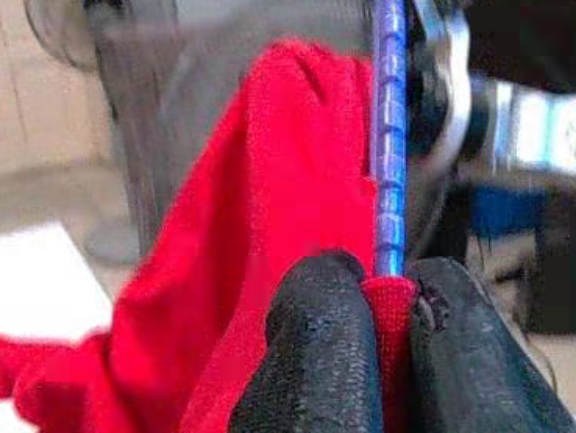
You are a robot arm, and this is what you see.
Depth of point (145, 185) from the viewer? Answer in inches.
Roughly 38 inches.
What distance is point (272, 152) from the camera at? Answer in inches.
Roughly 6 inches.
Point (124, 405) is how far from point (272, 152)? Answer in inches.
Roughly 6 inches.
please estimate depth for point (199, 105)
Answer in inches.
Roughly 32 inches.
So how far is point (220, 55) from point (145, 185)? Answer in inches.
Roughly 10 inches.
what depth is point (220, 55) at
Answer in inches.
Roughly 32 inches.
